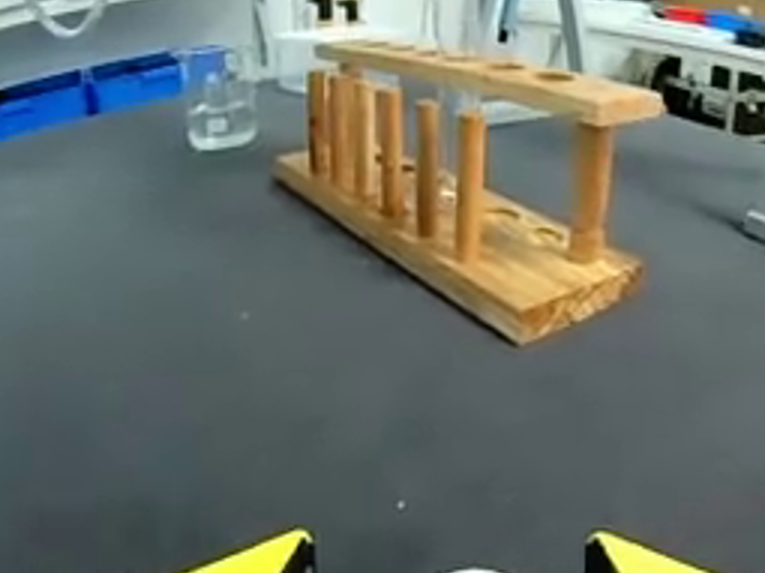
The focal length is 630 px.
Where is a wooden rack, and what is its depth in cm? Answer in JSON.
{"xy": [532, 274], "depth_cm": 24.3}
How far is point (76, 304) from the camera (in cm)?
25.1
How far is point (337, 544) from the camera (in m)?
0.14
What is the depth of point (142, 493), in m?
0.15
